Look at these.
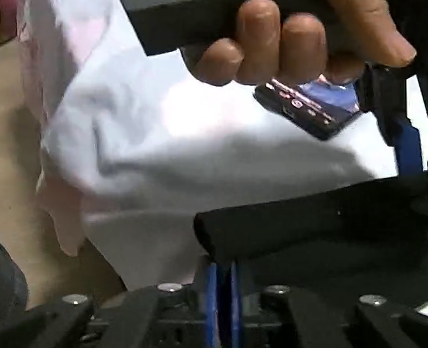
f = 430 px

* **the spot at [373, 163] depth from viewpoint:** 11.7 in
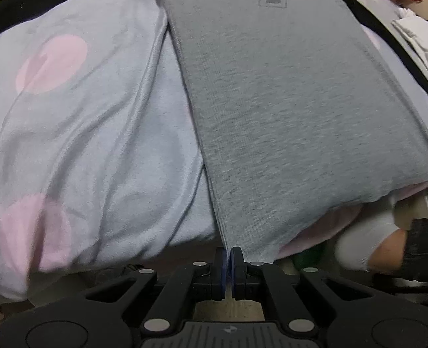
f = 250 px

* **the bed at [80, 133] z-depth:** 5.6 in
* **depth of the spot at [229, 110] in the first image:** 12.9 in
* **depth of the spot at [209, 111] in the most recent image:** 6.9 in
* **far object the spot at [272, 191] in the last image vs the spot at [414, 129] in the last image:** the spot at [414, 129] in the last image
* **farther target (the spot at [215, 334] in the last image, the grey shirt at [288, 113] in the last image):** the grey shirt at [288, 113] in the last image
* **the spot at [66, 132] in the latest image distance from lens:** 5.6 in
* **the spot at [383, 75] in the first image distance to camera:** 9.3 in
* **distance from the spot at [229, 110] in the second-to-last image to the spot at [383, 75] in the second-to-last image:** 5.0 in
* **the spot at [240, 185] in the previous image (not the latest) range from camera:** 11.0 in
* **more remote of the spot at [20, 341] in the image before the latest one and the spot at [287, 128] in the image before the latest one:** the spot at [287, 128] in the image before the latest one
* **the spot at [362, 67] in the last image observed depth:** 10.7 in
